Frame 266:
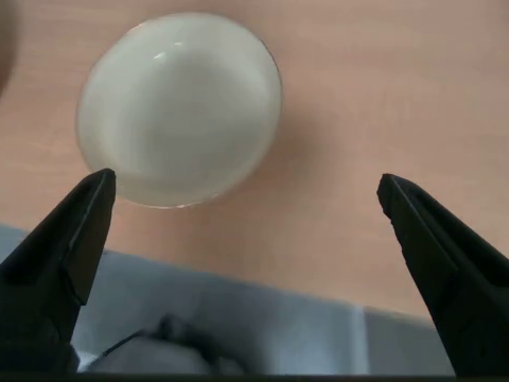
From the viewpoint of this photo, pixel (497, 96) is 23 cm away.
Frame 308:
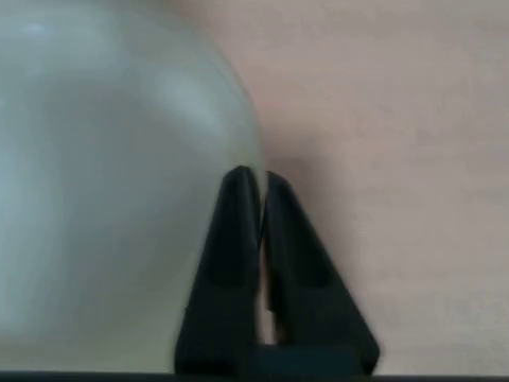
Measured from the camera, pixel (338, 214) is 14 cm away.
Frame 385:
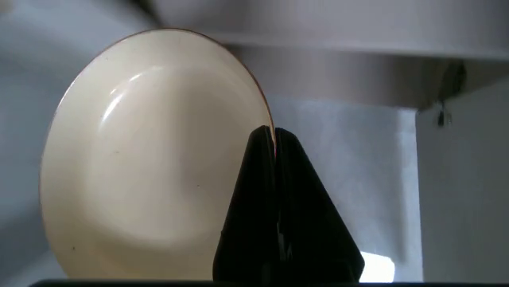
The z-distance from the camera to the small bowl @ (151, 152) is 18 cm.
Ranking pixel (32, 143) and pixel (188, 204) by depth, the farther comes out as pixel (32, 143).
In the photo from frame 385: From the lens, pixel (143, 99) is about 18 cm away.
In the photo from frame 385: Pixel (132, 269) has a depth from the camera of 16 cm.
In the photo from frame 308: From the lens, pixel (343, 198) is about 14 cm away.
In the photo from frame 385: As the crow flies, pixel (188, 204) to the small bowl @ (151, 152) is 4 cm.
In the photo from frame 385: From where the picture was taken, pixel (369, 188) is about 63 cm away.
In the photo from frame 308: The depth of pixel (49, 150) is 13 cm.
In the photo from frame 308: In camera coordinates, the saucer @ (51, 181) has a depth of 13 cm.
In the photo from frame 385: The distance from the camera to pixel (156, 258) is 16 cm.
